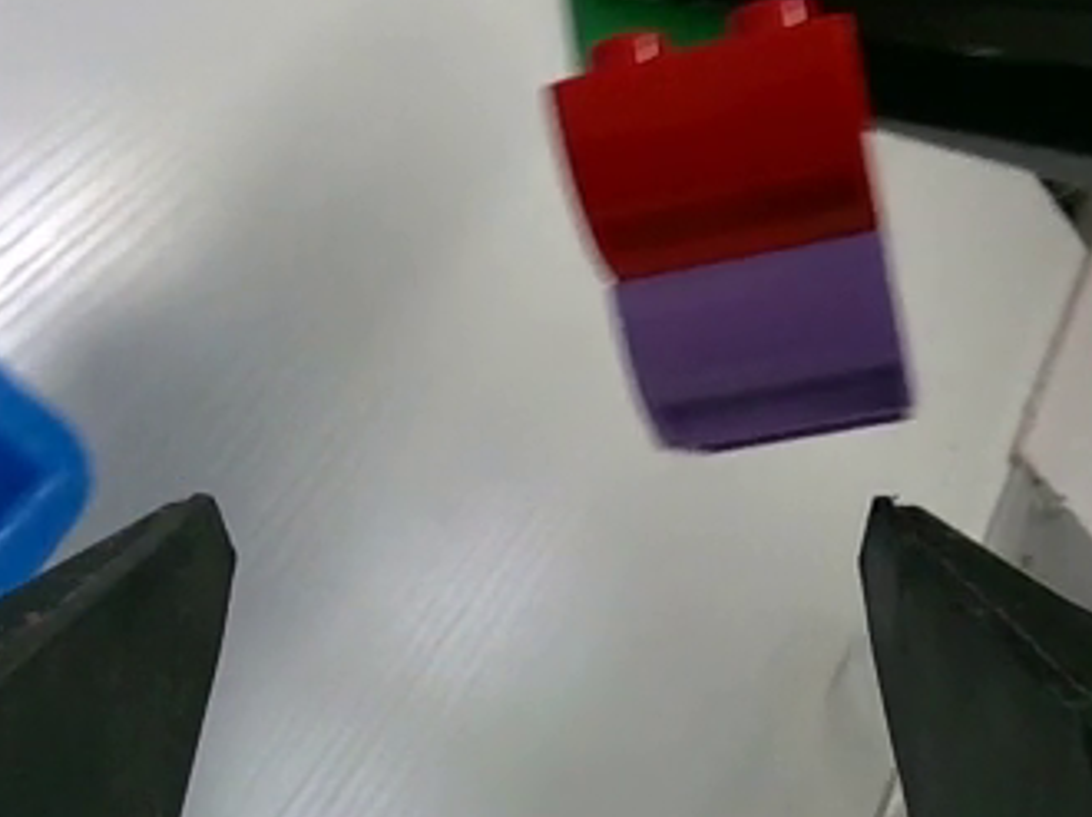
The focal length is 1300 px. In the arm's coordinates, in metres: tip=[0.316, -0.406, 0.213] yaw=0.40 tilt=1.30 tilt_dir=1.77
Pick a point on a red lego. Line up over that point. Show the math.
Red lego: pixel (713, 153)
Going straight down, the gripper lands at: (58, 700)
Gap right in the image: about -0.001 m
Gap up in the image: about 0.033 m
Image right, in the arm's axes = (cos(yaw), sin(yaw)) = (cos(0.40), sin(0.40)) = (0.921, 0.389)
Image up, in the arm's axes = (-sin(yaw), cos(yaw)) = (-0.389, 0.921)
Move = gap right * image right + gap up * image up = -0.001 * (0.921, 0.389) + 0.033 * (-0.389, 0.921) = (-0.014, 0.030) m
New position = tip + move = (0.316, -0.406) + (-0.014, 0.030) = (0.302, -0.376) m
Distance to move = sqrt((-0.014)^2 + 0.030^2) = 0.033 m
Lined up before the move (within 0.02 m)? 0.033 >= 0.02, so no
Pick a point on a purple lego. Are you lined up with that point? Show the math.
Purple lego: pixel (772, 345)
Going straight down, the gripper lands at: (58, 700)
Gap right in the image: about 0.016 m
Gap up in the image: about 0.019 m
Image right, in the arm's axes = (cos(yaw), sin(yaw)) = (cos(0.40), sin(0.40)) = (0.921, 0.389)
Image up, in the arm's axes = (-sin(yaw), cos(yaw)) = (-0.389, 0.921)
Move = gap right * image right + gap up * image up = 0.016 * (0.921, 0.389) + 0.019 * (-0.389, 0.921) = (0.007, 0.024) m
New position = tip + move = (0.316, -0.406) + (0.007, 0.024) = (0.323, -0.382) m
Distance to move = sqrt(0.007^2 + 0.024^2) = 0.025 m
Lined up (within 0.02 m)? 0.025 >= 0.02, so no
